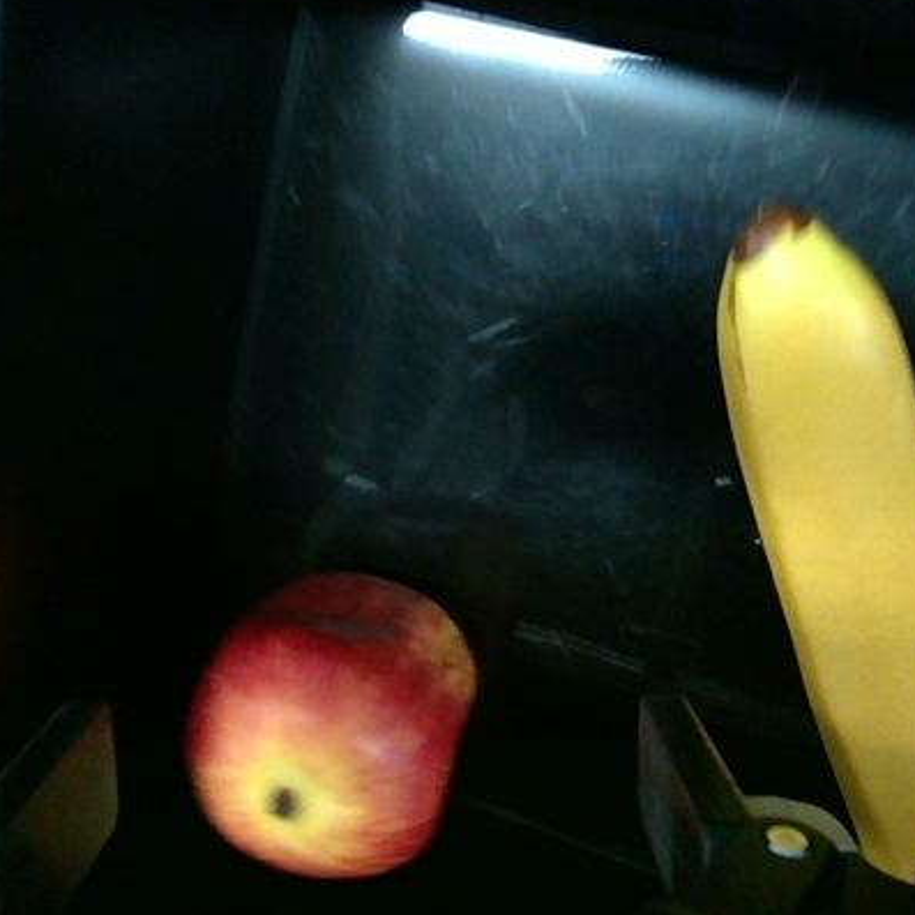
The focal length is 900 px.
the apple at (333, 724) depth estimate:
20.4 cm.
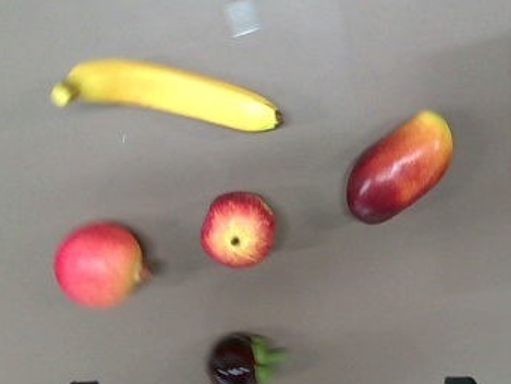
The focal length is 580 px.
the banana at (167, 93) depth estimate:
51.2 cm.
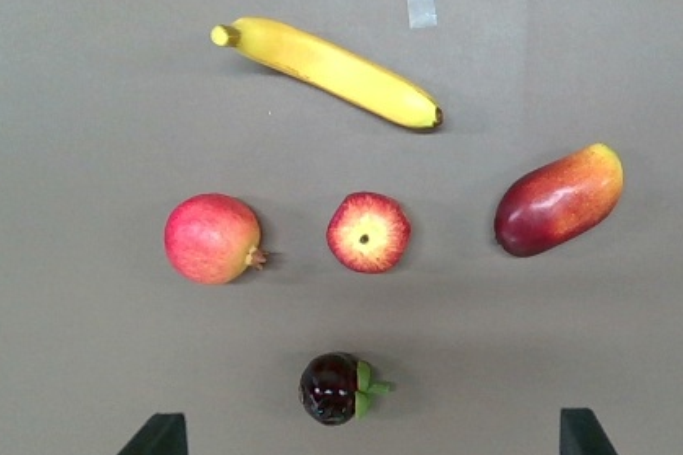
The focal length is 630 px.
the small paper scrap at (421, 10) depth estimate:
55.2 cm.
